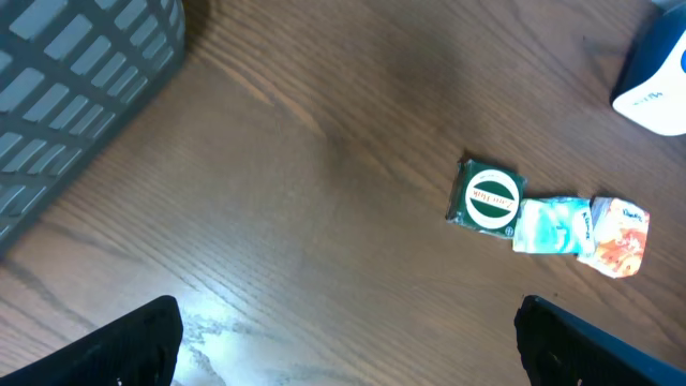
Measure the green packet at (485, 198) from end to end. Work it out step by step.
Actual size ≈ 6.4 cm
Opposite edges: (452, 190), (518, 207)
Size in pixels = √((518 - 452)² + (207 - 190)²) = 68 px
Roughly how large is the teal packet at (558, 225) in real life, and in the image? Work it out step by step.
Actual size ≈ 7.6 cm
Opposite edges: (516, 225), (592, 225)
Size in pixels = 592 - 516 = 76 px
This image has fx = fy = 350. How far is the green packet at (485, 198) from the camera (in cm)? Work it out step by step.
Depth = focal length · actual size / size in pixels = 350 · 6.4 / 68 = 32.9 cm
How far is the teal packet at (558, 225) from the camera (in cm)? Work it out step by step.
Depth = focal length · actual size / size in pixels = 350 · 7.6 / 76 = 35.0 cm
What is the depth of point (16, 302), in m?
0.288
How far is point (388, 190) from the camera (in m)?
0.343
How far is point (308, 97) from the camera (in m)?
0.339
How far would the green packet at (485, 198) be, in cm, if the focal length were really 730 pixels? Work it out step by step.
Depth = focal length · actual size / size in pixels = 730 · 6.4 / 68 = 68.7 cm
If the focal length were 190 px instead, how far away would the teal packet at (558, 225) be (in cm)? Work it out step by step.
Depth = focal length · actual size / size in pixels = 190 · 7.6 / 76 = 19.0 cm
